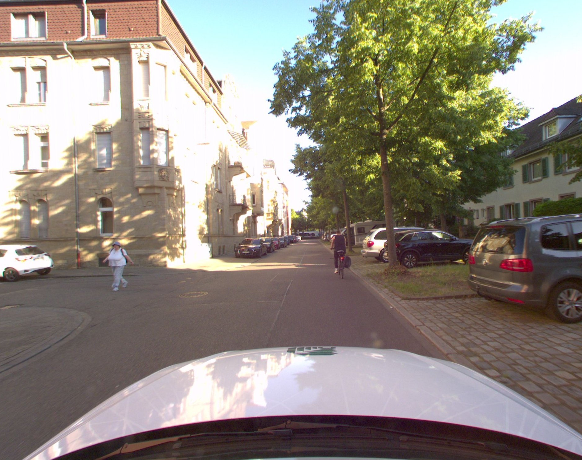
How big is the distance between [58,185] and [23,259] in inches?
190

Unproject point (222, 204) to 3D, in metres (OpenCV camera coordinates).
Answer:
(-5.68, -2.14, 25.60)

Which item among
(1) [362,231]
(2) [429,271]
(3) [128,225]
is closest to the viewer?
(2) [429,271]

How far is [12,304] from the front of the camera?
895 centimetres

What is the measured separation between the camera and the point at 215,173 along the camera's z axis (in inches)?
984

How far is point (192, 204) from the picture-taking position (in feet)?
67.6

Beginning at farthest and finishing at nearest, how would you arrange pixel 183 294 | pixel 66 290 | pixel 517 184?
pixel 517 184 → pixel 66 290 → pixel 183 294

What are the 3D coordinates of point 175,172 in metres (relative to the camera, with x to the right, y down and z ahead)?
(-6.35, -3.13, 17.03)

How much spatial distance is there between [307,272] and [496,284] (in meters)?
7.75

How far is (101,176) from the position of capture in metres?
16.8

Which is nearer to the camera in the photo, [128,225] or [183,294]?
[183,294]

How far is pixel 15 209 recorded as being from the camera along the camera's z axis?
1699 centimetres

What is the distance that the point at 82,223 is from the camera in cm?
1679

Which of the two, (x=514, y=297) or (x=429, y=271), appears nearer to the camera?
(x=514, y=297)

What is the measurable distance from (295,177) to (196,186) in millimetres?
7546

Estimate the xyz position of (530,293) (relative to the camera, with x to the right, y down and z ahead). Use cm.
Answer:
(371, 97, 439)

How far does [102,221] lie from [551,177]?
28.2 metres

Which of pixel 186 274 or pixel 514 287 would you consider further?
pixel 186 274

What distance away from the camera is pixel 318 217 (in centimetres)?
4936

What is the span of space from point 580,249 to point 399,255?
7.67 metres

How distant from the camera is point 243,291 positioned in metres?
8.18

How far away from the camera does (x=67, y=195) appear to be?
1665 cm

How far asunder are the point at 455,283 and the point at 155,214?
48.5ft
